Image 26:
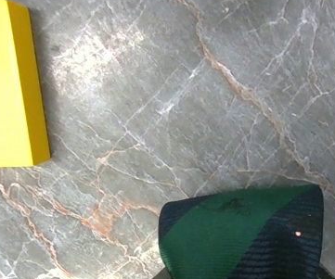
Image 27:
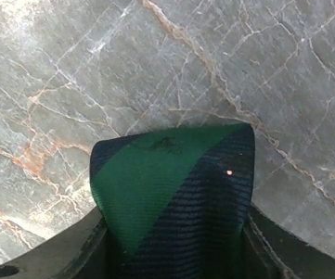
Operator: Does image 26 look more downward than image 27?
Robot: No.
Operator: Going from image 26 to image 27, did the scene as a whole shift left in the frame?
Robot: Yes.
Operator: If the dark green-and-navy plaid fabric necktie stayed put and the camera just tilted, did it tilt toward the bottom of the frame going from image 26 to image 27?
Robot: Yes.
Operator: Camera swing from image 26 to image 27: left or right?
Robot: Right.
